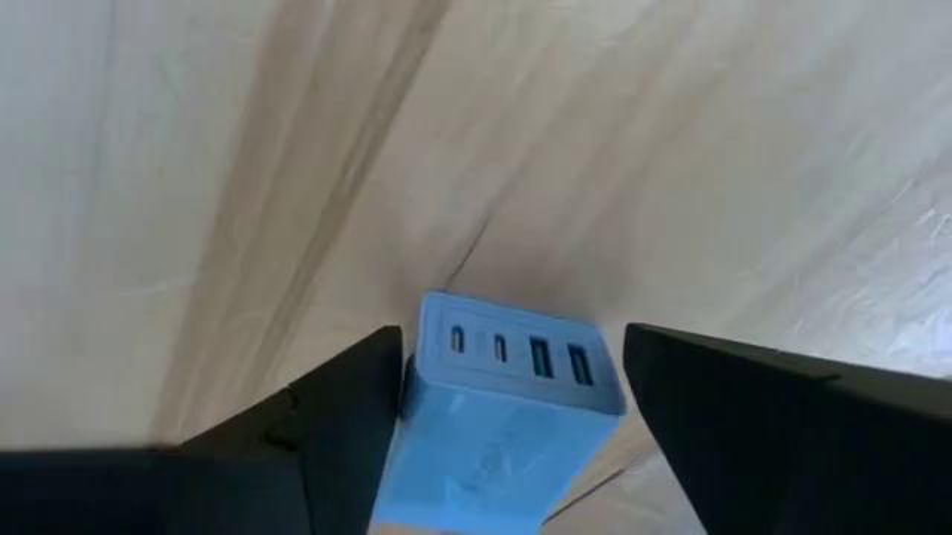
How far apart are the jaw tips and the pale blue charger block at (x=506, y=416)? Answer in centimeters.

2.1 cm

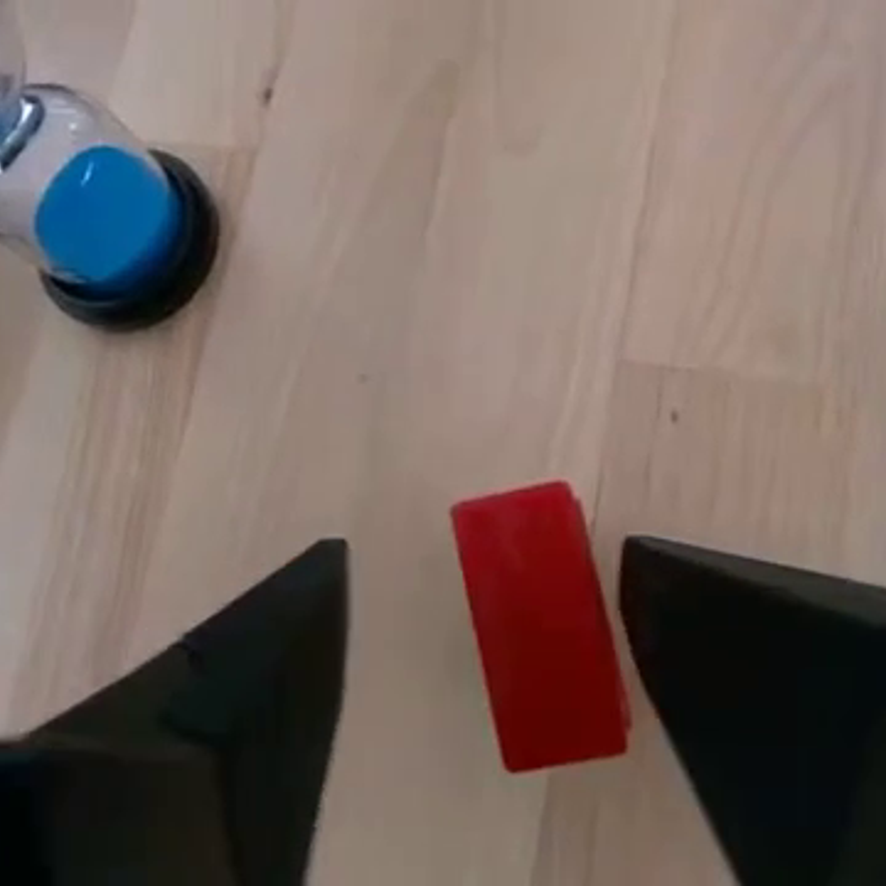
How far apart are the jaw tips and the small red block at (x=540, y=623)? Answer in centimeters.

1.0 cm

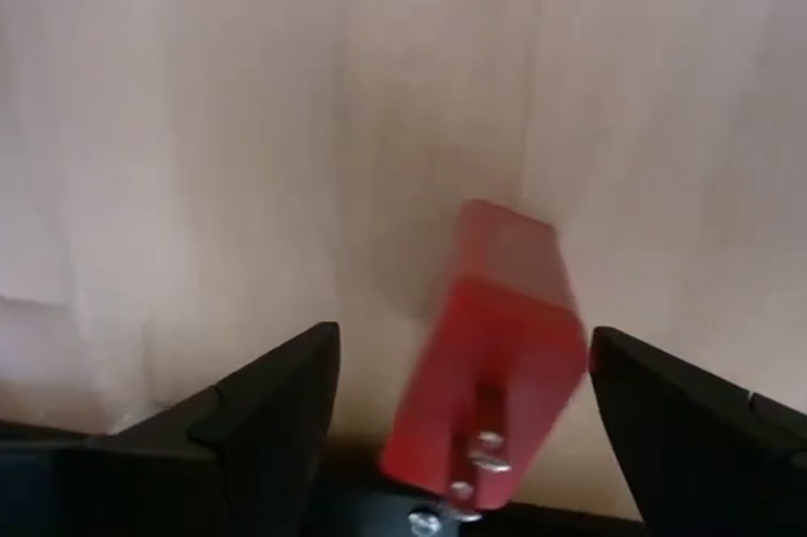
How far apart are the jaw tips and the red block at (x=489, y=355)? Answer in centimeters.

1.7 cm

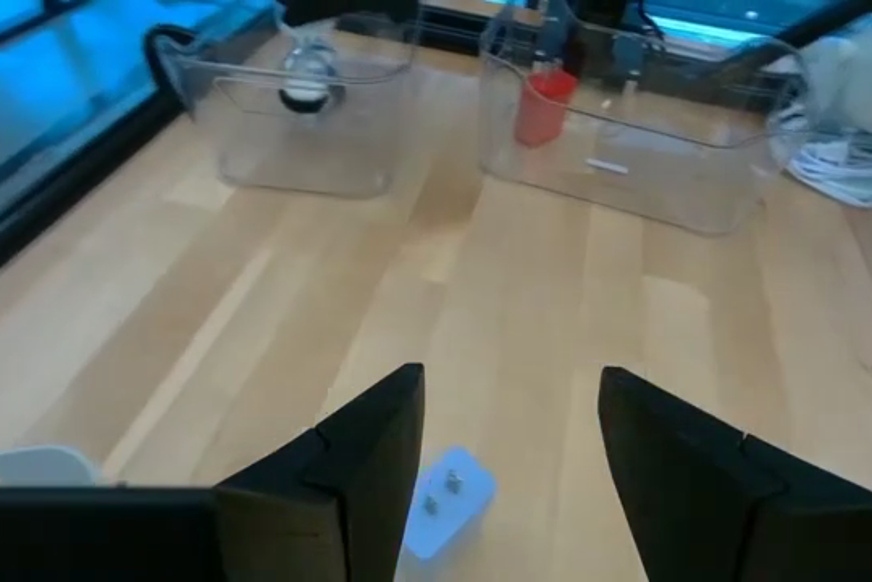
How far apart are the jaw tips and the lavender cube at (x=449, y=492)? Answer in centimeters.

13.0 cm

